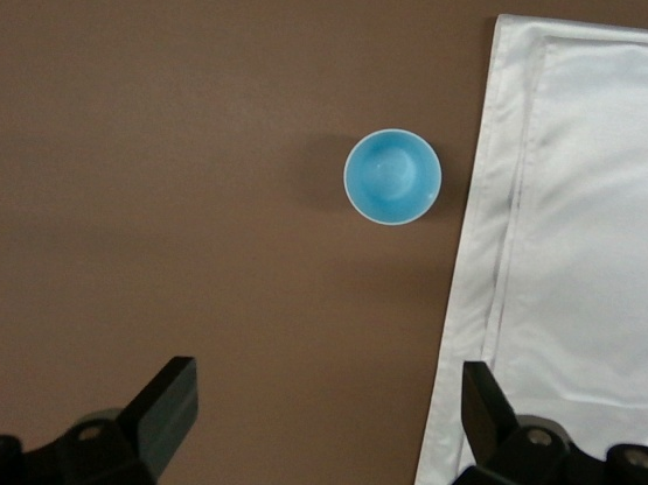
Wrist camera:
Report fingertip-to-blue cup range. Tell me briefly.
=> approx 29.5 cm
What is the current distance between the fingertips and the cloth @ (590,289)? Tell me briefly.
=> roughly 37.1 cm
